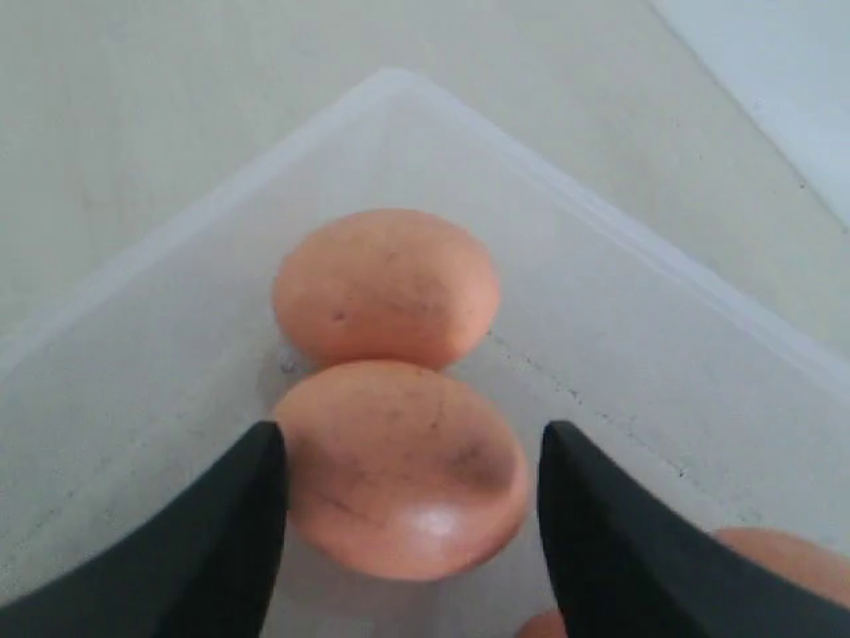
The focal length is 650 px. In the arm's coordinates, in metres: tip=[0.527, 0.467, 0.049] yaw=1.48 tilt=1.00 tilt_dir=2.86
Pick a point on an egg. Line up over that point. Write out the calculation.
Egg: at (399, 471)
Spot straight below the gripper: (419, 468)
Offset right in the image ≈ -0.006 m
Offset up in the image ≈ -0.003 m
Image right, in the arm's axes = (cos(yaw), sin(yaw)) = (cos(1.48), sin(1.48)) = (0.091, 0.996)
Image up, in the arm's axes = (-sin(yaw), cos(yaw)) = (-0.996, 0.091)
Move = offset right * image right + offset up * image up = -0.006 * (0.091, 0.996) + (-0.003) * (-0.996, 0.091) = (0.002, -0.006) m
New position = tip + move = (0.527, 0.467) + (0.002, -0.006) = (0.529, 0.461) m
Length of the move = sqrt(0.002^2 + (-0.006)^2) = 0.006 m
Lined up before moving (within 0.02 m)? 0.006 < 0.02, so yes
